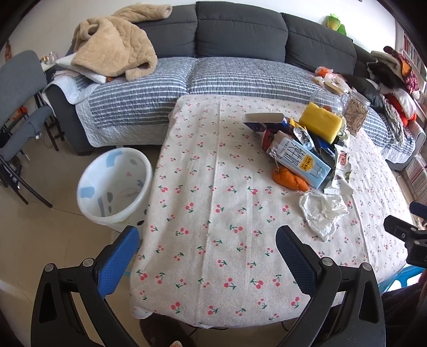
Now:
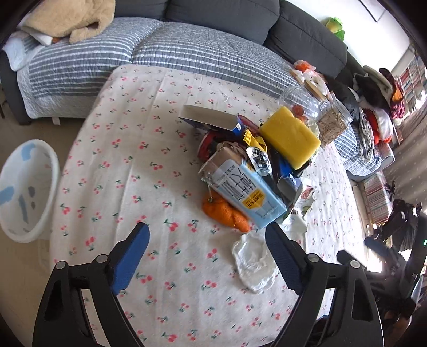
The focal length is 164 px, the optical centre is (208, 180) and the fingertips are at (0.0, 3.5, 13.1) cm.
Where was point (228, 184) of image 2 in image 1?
[287, 154]
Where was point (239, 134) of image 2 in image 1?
[286, 126]
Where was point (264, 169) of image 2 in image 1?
[308, 143]
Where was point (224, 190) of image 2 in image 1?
[285, 160]
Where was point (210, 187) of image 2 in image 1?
[276, 159]
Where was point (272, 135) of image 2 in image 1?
[308, 122]
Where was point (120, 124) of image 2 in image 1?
[199, 133]
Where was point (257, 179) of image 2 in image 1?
[305, 148]
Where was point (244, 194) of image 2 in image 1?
[299, 160]
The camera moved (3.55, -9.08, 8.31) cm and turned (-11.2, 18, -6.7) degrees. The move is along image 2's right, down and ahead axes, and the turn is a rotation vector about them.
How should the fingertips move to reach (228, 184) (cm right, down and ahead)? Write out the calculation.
Same point in image 1: (287, 154)
Lens distortion: small
Without the rotation = (287, 154) rotated by (11.2, -18, 6.7) degrees = (236, 130)
Disparity in y = 130 − 184 = -54 px
Pixels from centre = 130 − 180 = -50 px
Depth = (focal length × move down − pixels from centre × move ahead) / disparity = (164 × (-9.08) − (-50) × 8.31) / (-54) = (-1489.12 − (-415.5)) / (-54) = -1073.62 / (-54) = 19.9 cm
Right of the camera = (x − centre x) × depth / focal length = (228 − 208) × 19.9 / 164 = 2.4 cm
Down from the camera = (y − centre y) × depth / focal length = (184 − 180) × 19.9 / 164 = 0.5 cm
From the fingertips = (right, down, depth) − fingertips = (2.4, 0.5, 19.9) − (0.0, 3.5, 13.1) = (2.4, -3.0, 6.8) cm
Between the fingers? no
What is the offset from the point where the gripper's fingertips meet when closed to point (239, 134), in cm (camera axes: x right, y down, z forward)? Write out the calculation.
Same point in image 1: (286, 126)
Lens distortion: too large to triangulate
Depth by eye ≈ 21.7 cm
Right of the camera ≈ 4.2 cm
Down from the camera ≈ -6.2 cm
From the fingertips = (right, down, depth) − fingertips = (4.2, -6.2, 21.7) − (0.0, 3.5, 13.1) = (4.2, -9.7, 8.6) cm
Between the fingers? no
